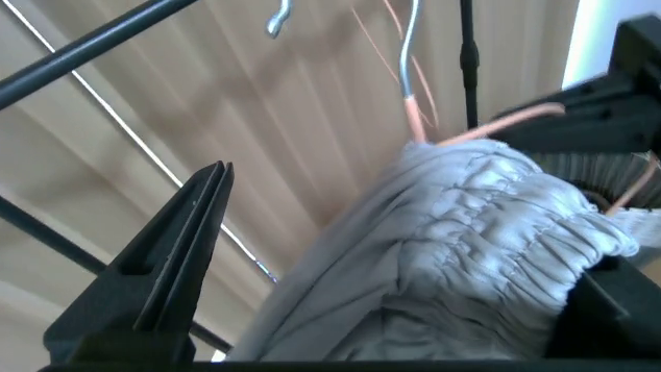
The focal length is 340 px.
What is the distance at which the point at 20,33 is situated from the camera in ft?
1.691

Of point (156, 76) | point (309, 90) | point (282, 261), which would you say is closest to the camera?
point (156, 76)

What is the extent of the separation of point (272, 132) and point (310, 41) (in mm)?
229

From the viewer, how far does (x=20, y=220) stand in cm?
40.2

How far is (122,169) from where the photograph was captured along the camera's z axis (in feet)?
2.320

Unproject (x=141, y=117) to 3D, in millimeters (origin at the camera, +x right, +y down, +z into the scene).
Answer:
(-371, -136, 659)

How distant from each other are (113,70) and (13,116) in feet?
0.606

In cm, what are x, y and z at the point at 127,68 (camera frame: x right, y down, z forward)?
(-37.2, -21.7, 61.6)

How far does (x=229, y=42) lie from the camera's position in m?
0.679

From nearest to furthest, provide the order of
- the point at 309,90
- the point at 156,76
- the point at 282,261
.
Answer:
the point at 156,76, the point at 309,90, the point at 282,261

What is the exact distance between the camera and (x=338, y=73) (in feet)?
2.769

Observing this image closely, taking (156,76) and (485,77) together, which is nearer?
(156,76)

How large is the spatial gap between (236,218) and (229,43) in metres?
0.444

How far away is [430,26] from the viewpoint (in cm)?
89.1

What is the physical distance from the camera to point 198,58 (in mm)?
652

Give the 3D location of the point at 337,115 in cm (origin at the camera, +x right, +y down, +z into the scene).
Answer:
(1.7, -18.8, 89.7)

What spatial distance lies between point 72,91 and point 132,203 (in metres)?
0.290

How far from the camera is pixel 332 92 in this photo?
853 millimetres

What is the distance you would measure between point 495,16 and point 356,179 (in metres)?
0.630

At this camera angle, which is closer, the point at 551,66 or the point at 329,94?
the point at 329,94

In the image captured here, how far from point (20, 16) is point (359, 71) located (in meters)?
0.650

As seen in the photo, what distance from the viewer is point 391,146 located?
1.070 metres
